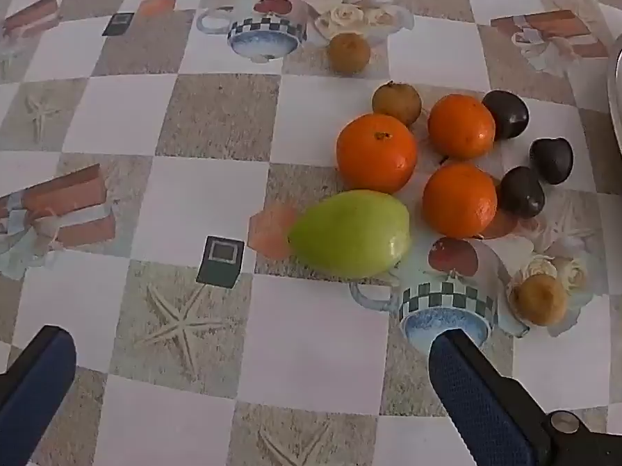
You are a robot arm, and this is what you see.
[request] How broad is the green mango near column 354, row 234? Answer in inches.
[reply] Approximately 2.1 in.
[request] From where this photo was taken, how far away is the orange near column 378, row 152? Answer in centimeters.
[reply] About 18.8 cm.
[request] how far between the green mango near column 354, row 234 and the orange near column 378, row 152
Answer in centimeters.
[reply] I get 4.2 cm.
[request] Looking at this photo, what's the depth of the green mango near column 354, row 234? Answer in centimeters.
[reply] I'd estimate 17.4 cm.
